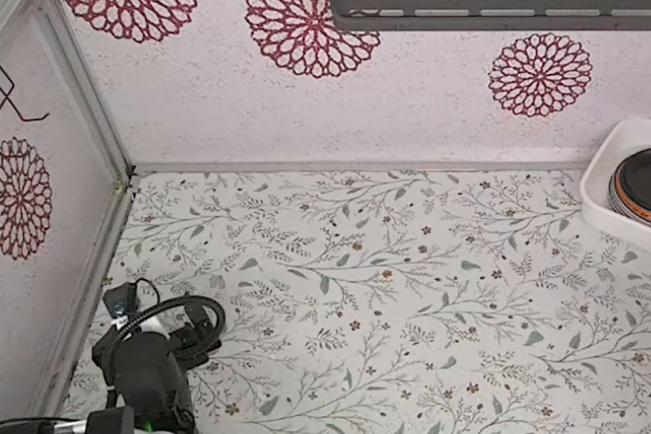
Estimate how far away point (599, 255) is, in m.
1.12
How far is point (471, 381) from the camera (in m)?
0.98
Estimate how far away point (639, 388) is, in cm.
97.3
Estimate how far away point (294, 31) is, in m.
1.08
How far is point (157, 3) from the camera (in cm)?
103.7
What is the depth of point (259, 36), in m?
1.09
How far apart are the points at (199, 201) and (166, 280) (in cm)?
16.8
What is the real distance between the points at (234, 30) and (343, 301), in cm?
45.3
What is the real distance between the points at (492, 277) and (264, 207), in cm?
41.1
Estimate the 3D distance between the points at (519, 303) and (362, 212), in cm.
31.1
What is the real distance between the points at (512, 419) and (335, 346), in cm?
27.2
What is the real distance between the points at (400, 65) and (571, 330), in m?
0.50
